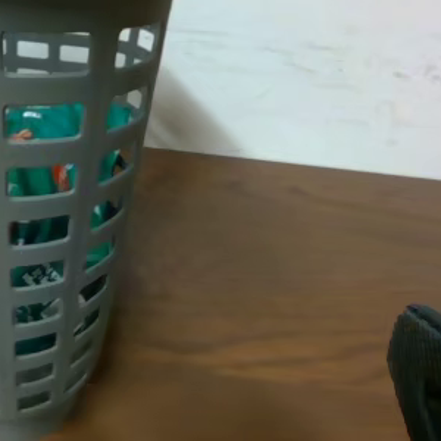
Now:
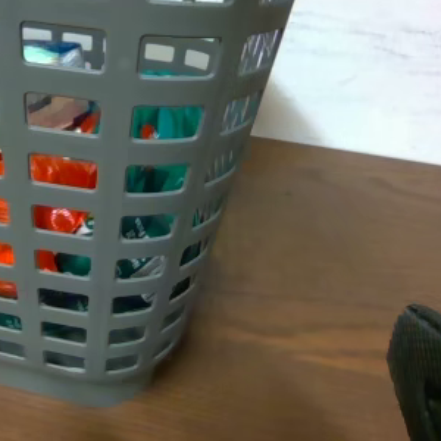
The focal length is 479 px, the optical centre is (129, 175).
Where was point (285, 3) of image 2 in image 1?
[148, 64]
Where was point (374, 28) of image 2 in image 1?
[282, 46]
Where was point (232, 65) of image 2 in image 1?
[99, 125]
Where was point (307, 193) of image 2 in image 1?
[229, 206]
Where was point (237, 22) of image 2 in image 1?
[96, 89]
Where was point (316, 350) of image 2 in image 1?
[232, 363]
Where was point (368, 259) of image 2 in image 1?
[283, 268]
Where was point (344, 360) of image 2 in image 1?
[258, 371]
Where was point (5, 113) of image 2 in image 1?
out of view
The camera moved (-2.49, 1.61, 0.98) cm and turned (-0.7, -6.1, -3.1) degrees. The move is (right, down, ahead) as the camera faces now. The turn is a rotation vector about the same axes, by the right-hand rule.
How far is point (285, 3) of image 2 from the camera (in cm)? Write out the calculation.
In image 1: (148, 64)
Lens distortion: small
Without the rotation = (148, 64) rotated by (0.7, 6.1, 3.1) degrees = (206, 59)
Parallax in x = 206 - 285 = -79 px
Pixels from centre = 206 - 129 = 77 px
Depth = (focal length · move right - pixels from centre · move ahead) / parallax = (479 · (-2.49) - 77 · 0.98) / (-79) = (-1192.71 - 75.46) / (-79) = -1268.17 / (-79) = 16.1 cm
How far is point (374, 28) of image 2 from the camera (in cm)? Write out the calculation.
In image 1: (282, 46)
Lens distortion: small
Without the rotation = (282, 46) rotated by (0.7, 6.1, 3.1) degrees = (348, 44)
Parallax in x = 348 - 374 = -26 px
Pixels from centre = 348 - 129 = 219 px
Depth = (focal length · move right - pixels from centre · move ahead) / parallax = (479 · (-2.49) - 219 · 0.98) / (-26) = (-1192.71 - 214.62) / (-26) = -1407.33 / (-26) = 54.1 cm
